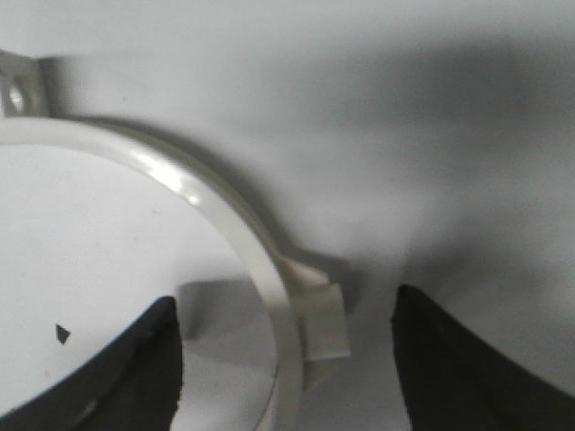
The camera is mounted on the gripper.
Say how far the point at [382, 37] is from the point at [541, 253]. Use m. Round it. Reply in plain English.
Around 0.07 meters.

what depth is the point at [355, 199] at
Use m. Round it. Reply in plain English.
Looks like 0.13 meters.

Depth of the point at [132, 379] from the viewer? Use m. Round it. Reply in plain English.
Close to 0.08 meters.

How far is the point at [266, 166] from me, looking through this camera? Use m. Round it. Reply in plain English.
Around 0.13 meters.

Looking at this photo, what's the depth of the point at [317, 247]? Use m. Round it. Reply in plain English.
Roughly 0.13 meters.

Depth to the point at [541, 253], please. Use m. Round it. Reply in plain English.
It's about 0.13 meters away.

The point at [382, 37] — depth? Use m. Round it. Reply in plain English.
Roughly 0.12 meters from the viewpoint.

Please tell me the depth of the point at [444, 53] as seen from the camera. Use m. Round it. Reply in plain English.
0.12 meters, roughly.

